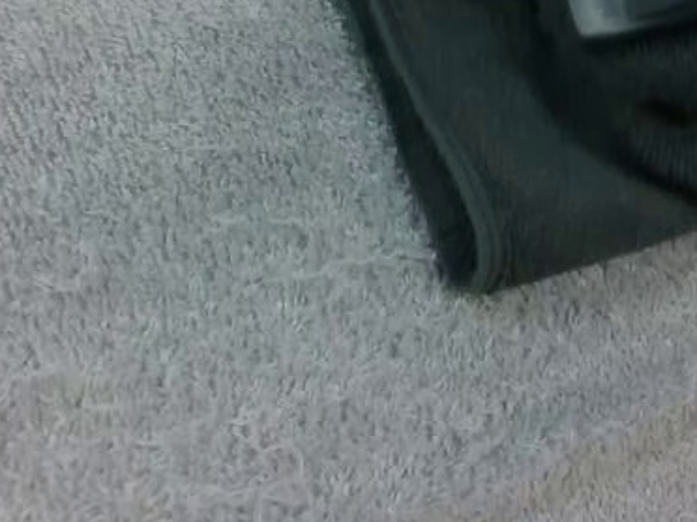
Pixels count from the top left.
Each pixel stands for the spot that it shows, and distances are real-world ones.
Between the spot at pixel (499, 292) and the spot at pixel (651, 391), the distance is 5.2 cm.
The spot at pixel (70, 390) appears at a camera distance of 24.5 cm.
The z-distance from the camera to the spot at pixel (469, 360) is 28.4 cm.
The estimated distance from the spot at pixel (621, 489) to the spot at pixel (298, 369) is 9.2 cm.
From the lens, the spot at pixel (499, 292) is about 29.4 cm away.
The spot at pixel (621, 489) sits 29.2 cm from the camera.
